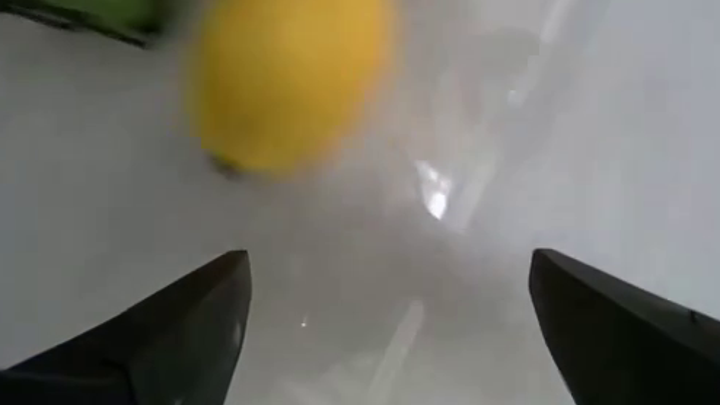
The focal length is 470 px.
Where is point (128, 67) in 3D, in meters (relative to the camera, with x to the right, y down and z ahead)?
(-0.077, -0.045, 0.154)

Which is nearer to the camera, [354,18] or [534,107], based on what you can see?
[354,18]

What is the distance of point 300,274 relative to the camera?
0.157 meters

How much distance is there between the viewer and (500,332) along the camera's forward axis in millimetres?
162

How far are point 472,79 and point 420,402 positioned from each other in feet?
0.364

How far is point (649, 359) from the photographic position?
3.02 inches

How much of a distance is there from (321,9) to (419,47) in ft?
0.186

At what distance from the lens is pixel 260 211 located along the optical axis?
0.156 m

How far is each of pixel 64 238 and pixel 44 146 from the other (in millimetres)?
31

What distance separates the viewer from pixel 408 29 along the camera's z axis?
16.1 centimetres

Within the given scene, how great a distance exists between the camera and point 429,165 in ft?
0.528

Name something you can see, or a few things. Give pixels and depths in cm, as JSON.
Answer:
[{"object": "yellow fruit", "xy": [290, 50], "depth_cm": 11.3}]

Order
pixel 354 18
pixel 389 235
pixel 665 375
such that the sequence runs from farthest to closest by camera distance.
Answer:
pixel 389 235
pixel 354 18
pixel 665 375

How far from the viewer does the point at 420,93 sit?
0.528 feet

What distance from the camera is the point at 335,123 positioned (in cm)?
12.7

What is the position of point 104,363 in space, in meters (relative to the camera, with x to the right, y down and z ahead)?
(-0.033, 0.021, 0.060)

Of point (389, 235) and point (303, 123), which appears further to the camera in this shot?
point (389, 235)

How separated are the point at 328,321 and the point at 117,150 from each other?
90 millimetres
